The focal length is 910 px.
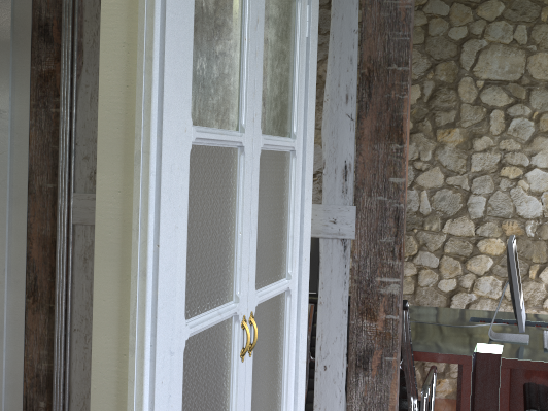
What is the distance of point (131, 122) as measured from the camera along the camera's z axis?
180cm

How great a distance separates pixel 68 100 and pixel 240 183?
4.60 feet

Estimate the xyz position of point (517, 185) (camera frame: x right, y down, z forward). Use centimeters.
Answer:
(159, -13, 585)

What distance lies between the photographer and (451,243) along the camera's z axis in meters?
5.99

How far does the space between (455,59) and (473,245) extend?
124 cm

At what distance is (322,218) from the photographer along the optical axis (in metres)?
3.27

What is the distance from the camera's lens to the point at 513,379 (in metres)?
4.66

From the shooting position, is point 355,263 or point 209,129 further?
point 355,263

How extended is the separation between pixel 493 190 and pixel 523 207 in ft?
0.74

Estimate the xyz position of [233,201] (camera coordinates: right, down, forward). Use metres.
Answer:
(-0.10, -0.01, 2.31)

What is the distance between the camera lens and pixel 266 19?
8.22 feet

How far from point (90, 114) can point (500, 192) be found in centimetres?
322

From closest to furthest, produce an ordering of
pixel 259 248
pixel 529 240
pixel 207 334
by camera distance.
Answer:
pixel 207 334
pixel 259 248
pixel 529 240

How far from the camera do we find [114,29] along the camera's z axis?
181cm

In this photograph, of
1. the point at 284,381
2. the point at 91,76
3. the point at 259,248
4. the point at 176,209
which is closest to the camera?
the point at 176,209

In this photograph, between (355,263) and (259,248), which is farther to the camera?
(355,263)

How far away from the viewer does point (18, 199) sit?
3.61 metres

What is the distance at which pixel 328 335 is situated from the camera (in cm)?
329

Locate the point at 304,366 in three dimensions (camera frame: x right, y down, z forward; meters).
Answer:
(0.10, 0.53, 3.00)

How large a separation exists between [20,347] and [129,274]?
1.99 m

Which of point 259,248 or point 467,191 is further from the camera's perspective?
point 467,191

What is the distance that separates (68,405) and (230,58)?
6.20 ft

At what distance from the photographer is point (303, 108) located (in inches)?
113
